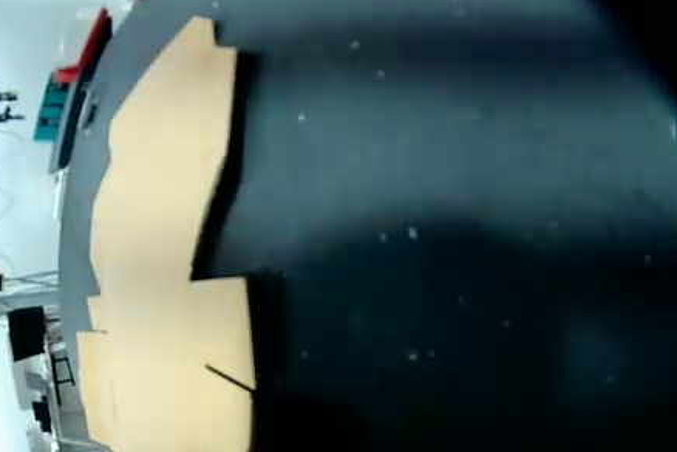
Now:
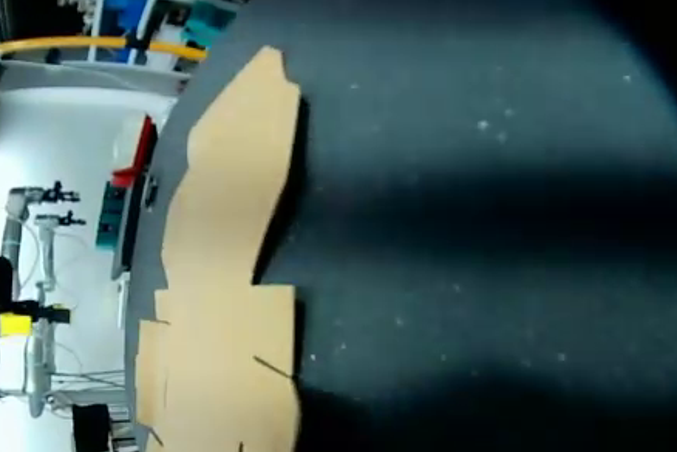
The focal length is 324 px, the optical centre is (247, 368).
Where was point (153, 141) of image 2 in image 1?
[105, 40]
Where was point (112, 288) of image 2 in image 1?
[49, 181]
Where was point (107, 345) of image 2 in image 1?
[43, 242]
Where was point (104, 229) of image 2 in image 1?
[43, 123]
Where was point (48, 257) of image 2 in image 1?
out of view
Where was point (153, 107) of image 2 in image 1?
out of view
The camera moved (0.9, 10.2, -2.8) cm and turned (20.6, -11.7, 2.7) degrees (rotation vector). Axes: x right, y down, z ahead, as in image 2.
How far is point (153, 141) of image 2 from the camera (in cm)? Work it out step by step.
Same point in image 1: (105, 40)
Lens distortion: too large to triangulate
Estimated depth ≈ 116.4 cm
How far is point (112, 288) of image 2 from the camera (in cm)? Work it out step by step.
Same point in image 1: (49, 181)
Lens distortion: too large to triangulate
Estimated depth ≈ 292.4 cm
